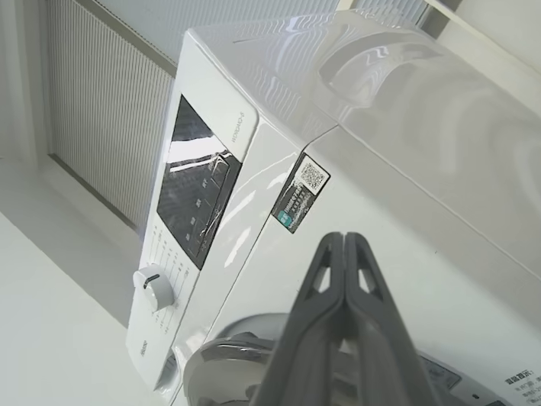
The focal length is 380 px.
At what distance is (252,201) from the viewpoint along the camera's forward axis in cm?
31.6

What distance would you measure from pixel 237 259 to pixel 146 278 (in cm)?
14.6

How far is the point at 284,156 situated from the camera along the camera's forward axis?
27.7 centimetres

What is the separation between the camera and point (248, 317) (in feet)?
1.24

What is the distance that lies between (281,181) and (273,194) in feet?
0.05

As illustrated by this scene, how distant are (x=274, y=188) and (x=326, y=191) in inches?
1.79

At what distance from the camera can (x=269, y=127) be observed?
27.6 centimetres

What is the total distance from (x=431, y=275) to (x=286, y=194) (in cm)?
12.1

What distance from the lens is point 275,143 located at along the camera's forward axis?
27.8cm

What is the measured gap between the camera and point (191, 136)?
0.34m

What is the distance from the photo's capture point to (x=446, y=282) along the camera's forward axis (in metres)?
0.24

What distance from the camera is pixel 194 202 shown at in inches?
14.36

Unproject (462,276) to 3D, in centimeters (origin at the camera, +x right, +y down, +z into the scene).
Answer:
(12.7, 5.0, 23.6)

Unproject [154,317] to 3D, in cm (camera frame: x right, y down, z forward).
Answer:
(-13.9, 14.1, 49.8)

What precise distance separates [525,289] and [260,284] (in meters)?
0.21

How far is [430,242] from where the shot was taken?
0.24 m

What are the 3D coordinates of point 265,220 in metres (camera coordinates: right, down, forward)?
(-0.003, 0.014, 0.314)

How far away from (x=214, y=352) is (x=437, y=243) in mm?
230
